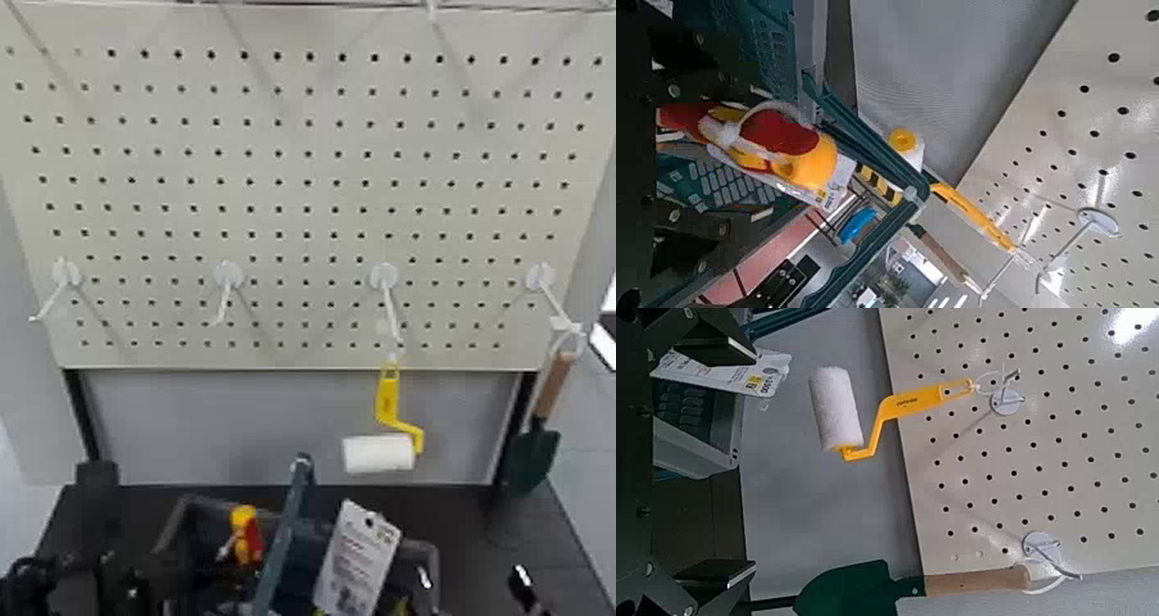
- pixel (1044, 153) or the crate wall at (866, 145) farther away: pixel (1044, 153)
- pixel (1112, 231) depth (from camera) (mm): 272
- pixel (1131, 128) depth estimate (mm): 201
